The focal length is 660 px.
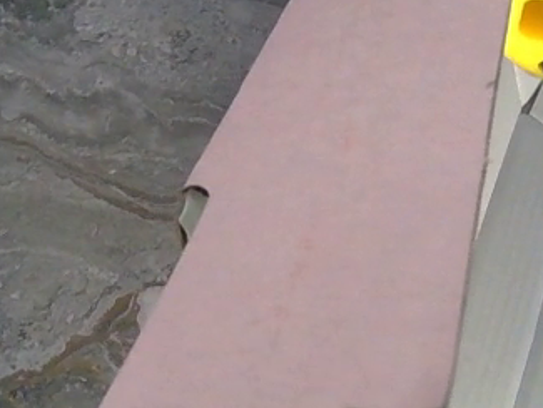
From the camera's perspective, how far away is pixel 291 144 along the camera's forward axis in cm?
7.2

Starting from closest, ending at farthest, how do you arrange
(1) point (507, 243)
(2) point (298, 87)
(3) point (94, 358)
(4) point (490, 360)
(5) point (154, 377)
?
(5) point (154, 377), (2) point (298, 87), (3) point (94, 358), (4) point (490, 360), (1) point (507, 243)

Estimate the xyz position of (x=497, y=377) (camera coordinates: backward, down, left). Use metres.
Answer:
(-0.222, 0.059, -0.077)

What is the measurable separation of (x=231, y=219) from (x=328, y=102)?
19mm

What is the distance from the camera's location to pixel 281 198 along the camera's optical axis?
6.7 centimetres

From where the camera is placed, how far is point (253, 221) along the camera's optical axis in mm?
66

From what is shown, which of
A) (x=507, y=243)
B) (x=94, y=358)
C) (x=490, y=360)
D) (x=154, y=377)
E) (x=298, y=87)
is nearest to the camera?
(x=154, y=377)

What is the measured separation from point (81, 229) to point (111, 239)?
0.035 ft

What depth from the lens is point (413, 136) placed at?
7.1cm

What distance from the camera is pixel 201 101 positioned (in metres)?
0.247

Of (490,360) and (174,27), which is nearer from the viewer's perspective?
(490,360)

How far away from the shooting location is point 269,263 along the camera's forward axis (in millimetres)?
62

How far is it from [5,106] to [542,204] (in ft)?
0.662

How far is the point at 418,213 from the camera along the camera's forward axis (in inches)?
2.54

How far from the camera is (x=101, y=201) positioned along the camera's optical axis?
0.224 m

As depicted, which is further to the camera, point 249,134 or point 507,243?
point 507,243

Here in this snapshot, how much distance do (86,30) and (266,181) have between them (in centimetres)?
20.5

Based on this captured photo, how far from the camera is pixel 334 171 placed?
0.069 meters

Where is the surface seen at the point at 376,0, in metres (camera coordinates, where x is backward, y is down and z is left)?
(-0.087, -0.026, -0.013)

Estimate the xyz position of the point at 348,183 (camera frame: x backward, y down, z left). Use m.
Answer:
(-0.068, -0.002, -0.008)

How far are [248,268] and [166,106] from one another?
190 mm

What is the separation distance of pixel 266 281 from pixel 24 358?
161 millimetres

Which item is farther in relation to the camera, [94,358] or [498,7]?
[94,358]
